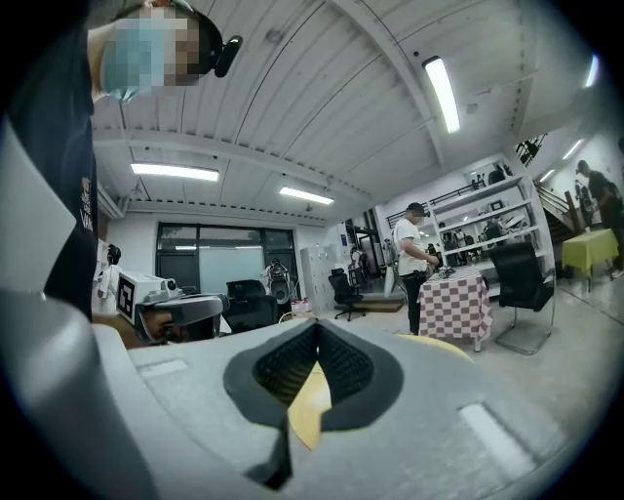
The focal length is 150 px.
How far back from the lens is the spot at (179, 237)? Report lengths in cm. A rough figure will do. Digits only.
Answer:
276
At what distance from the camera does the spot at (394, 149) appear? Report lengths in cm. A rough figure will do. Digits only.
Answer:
213
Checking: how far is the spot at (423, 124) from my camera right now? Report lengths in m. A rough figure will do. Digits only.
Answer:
1.39
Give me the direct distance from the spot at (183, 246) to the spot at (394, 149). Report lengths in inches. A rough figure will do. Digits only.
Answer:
188
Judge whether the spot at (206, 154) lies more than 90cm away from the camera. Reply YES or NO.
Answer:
YES
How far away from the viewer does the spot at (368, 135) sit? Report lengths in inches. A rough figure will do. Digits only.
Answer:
71
